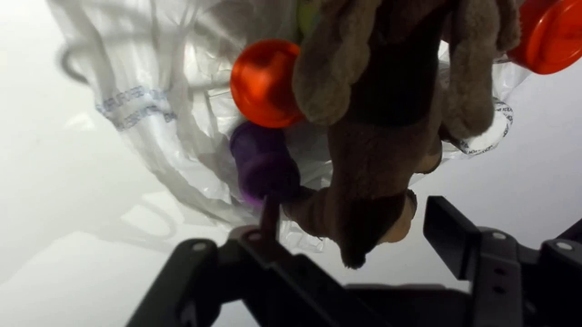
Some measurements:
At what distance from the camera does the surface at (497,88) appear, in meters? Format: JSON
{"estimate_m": 0.262}
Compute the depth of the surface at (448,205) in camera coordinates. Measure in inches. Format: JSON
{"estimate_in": 5.8}
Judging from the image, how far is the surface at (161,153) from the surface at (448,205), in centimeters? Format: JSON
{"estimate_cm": 16.4}
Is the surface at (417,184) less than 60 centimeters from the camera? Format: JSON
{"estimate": true}
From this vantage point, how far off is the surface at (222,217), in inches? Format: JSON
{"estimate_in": 9.7}
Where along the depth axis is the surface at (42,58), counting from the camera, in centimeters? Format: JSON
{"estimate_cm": 20.5}
